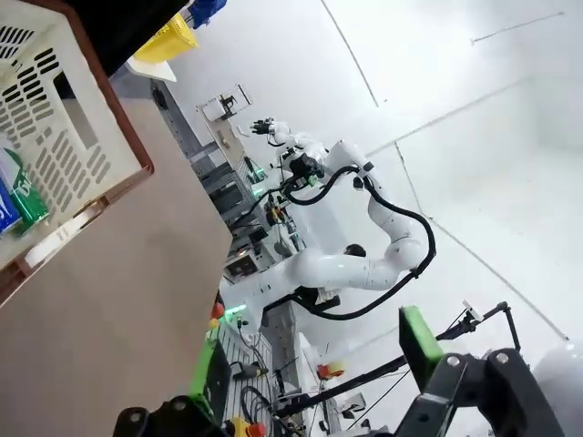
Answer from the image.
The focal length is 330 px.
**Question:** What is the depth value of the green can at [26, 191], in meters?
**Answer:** 0.316

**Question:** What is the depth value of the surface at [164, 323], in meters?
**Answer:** 0.569

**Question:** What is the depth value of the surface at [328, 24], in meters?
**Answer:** 3.607

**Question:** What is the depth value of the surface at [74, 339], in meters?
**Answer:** 0.340

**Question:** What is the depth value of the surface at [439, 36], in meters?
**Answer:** 3.592

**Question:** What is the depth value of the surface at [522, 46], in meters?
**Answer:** 3.383

